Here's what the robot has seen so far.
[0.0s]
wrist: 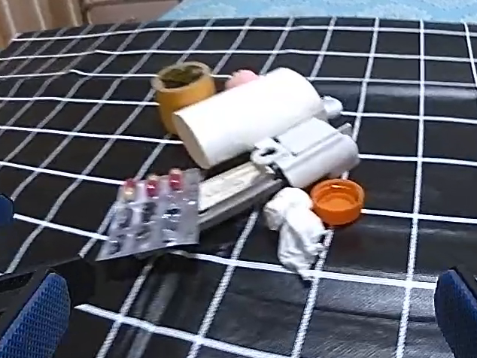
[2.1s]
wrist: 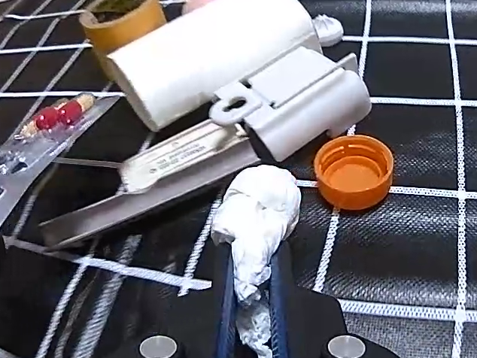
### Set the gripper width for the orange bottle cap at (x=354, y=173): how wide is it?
3.0cm.

